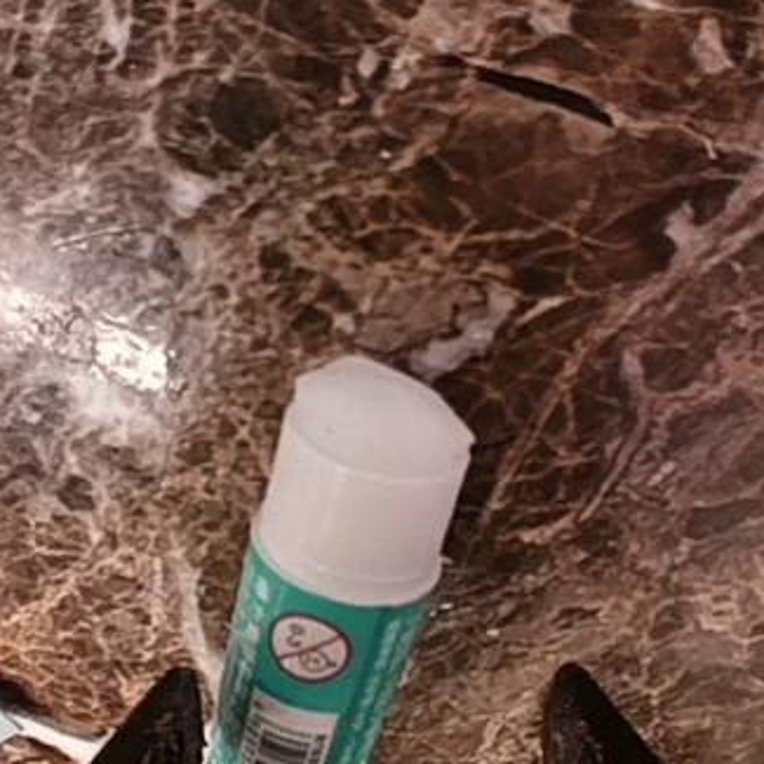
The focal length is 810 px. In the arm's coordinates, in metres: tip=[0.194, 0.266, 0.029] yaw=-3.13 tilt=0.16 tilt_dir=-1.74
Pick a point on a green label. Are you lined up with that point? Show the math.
Green label: pixel (316, 664)
Where the gripper would land: (374, 705)
Gap right in the picture ≈ -0.007 m
Gap up in the picture ≈ 0.012 m
Picture right, in the arm's axes = (cos(yaw), sin(yaw)) = (cos(-3.13), sin(-3.13)) = (-1.000, -0.012)
Picture up, in the arm's axes = (-sin(yaw), cos(yaw)) = (0.012, -1.000)
Move = gap right · picture right + gap up · picture up = -0.007 · (-1.000, -0.012) + 0.012 · (0.012, -1.000) = (0.007, -0.012) m
New position = tip + move = (0.194, 0.266) + (0.007, -0.012) = (0.201, 0.254) m
Distance to move = √(0.007² + (-0.012)²) = 0.014 m
Lined up (within 0.02 m)? 0.014 < 0.02, so yes
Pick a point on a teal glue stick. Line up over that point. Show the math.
Teal glue stick: pixel (374, 452)
Where the gripper would land: (374, 705)
Gap right in the picture ≈ 0.000 m
Gap up in the picture ≈ 0.038 m
Picture right, in the arm's axes = (cos(yaw), sin(yaw)) = (cos(-3.13), sin(-3.13)) = (-1.000, -0.012)
Picture up, in the arm's axes = (-sin(yaw), cos(yaw)) = (0.012, -1.000)
Move = gap right · picture right + gap up · picture up = 0.000 · (-1.000, -0.012) + 0.038 · (0.012, -1.000) = (0.000, -0.038) m
New position = tip + move = (0.194, 0.266) + (0.000, -0.038) = (0.194, 0.228) m
Distance to move = √(0.000² + (-0.038)²) = 0.038 m
Lined up before the move (within 0.02 m)? 0.038 ≥ 0.02, so no
